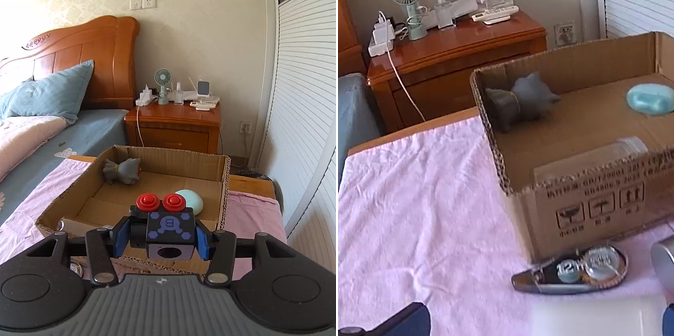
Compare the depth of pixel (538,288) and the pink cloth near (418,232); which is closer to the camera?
pixel (538,288)
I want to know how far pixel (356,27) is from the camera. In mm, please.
1143 mm
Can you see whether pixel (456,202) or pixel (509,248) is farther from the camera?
pixel (456,202)
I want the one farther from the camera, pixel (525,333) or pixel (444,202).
pixel (444,202)
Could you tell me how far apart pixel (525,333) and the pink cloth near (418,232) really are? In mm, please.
150 mm
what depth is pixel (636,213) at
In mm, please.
280 mm
